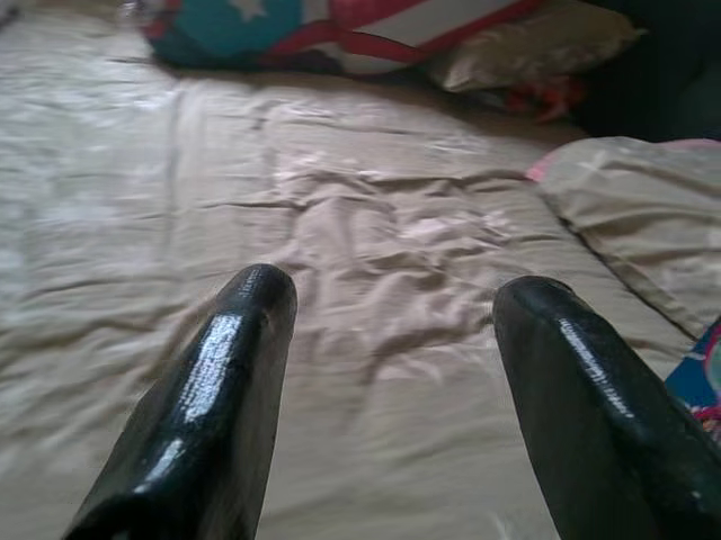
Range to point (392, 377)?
Its depth is about 40.6 cm.
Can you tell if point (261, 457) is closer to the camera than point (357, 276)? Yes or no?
yes
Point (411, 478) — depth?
Looks like 33.5 cm.
